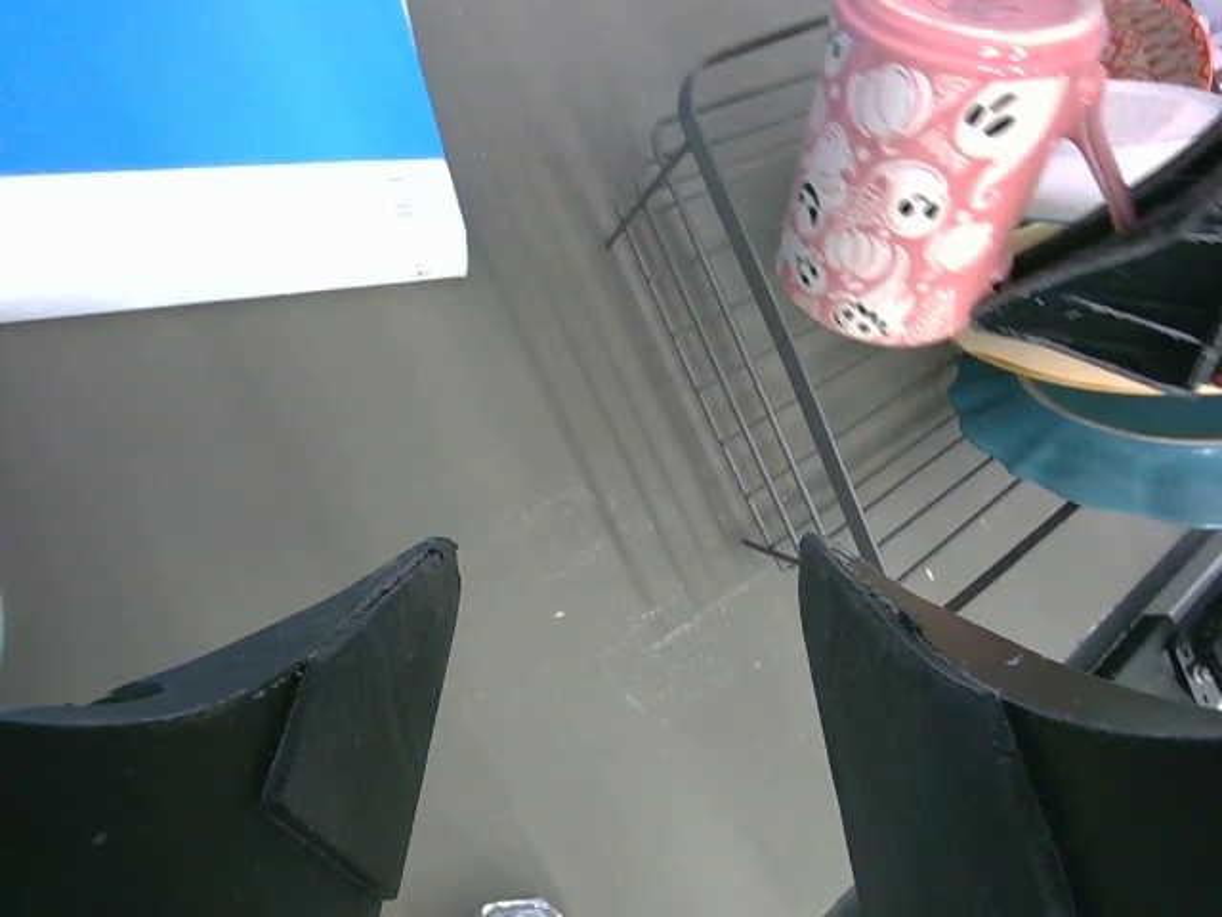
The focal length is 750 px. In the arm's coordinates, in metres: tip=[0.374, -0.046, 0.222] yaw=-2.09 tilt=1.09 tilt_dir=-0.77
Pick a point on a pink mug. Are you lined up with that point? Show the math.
Pink mug: at (936, 172)
Spot straight below the gripper: (435, 571)
Error right in the image: about 0.126 m
Error up in the image: about 0.127 m
Image right, in the arm's axes = (cos(yaw), sin(yaw)) = (cos(-2.09), sin(-2.09)) = (-0.496, -0.868)
Image up, in the arm's axes = (-sin(yaw), cos(yaw)) = (0.868, -0.496)
Move = error right * image right + error up * image up = 0.126 * (-0.496, -0.868) + 0.127 * (0.868, -0.496) = (0.048, -0.172) m
New position = tip + move = (0.374, -0.046) + (0.048, -0.172) = (0.422, -0.218) m
Distance to move = sqrt(0.048^2 + (-0.172)^2) = 0.179 m
Lined up (within 0.02 m)? 0.179 >= 0.02, so no
